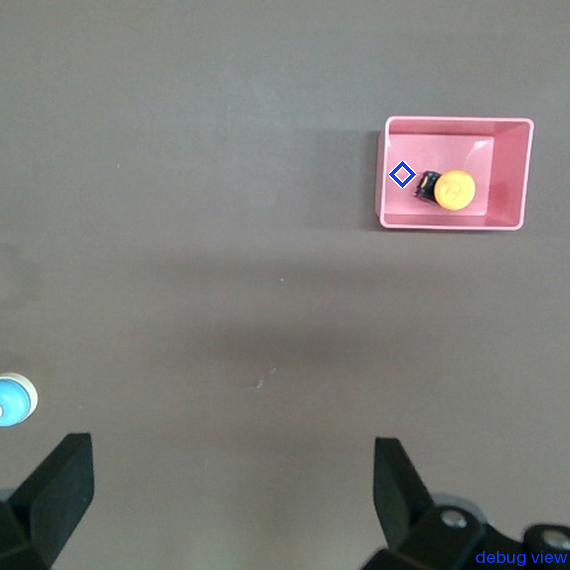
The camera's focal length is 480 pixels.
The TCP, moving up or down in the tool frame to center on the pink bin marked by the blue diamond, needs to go 12.9 cm up.
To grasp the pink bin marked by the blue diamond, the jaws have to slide right.
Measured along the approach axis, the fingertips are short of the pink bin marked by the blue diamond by 39.6 cm.
